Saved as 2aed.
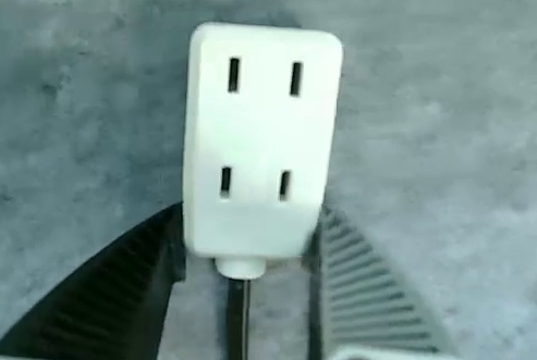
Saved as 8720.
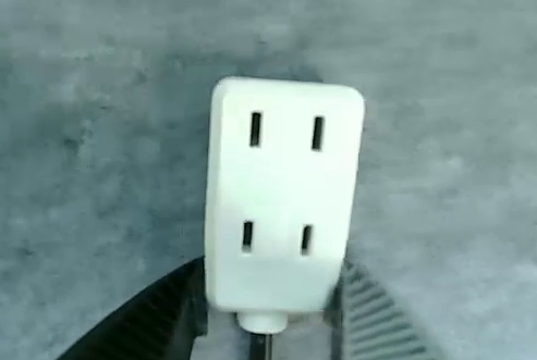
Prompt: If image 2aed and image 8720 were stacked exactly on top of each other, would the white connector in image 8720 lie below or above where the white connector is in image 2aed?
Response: below

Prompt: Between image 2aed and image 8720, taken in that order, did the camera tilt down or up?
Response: up

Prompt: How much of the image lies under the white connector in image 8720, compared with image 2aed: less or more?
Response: less

